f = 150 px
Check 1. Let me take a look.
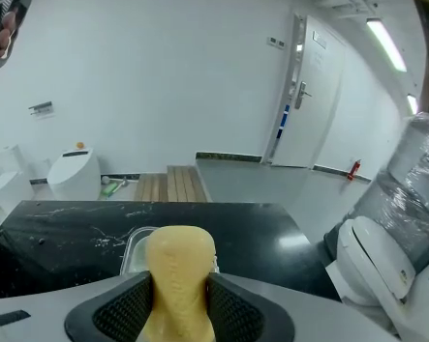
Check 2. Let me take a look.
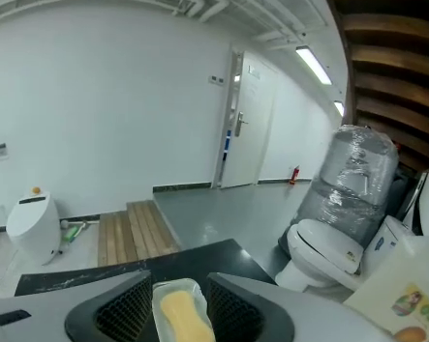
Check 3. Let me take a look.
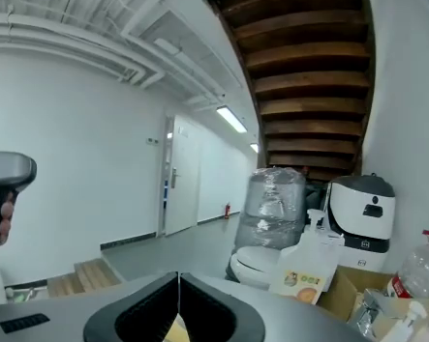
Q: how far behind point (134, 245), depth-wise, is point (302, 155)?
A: About 0.38m.
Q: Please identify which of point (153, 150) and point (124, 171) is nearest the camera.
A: Point (124, 171).
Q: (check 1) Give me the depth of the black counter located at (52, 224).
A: About 0.12m.
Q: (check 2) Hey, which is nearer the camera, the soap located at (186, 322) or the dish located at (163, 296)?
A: The soap.
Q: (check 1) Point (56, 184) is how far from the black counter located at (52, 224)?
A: About 1.22m.
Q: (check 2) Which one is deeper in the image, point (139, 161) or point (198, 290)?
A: Point (139, 161).
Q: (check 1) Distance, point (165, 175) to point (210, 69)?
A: About 1.28m.
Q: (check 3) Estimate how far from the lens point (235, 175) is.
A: About 4.54m.
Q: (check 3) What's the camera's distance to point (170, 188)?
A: About 2.22m.
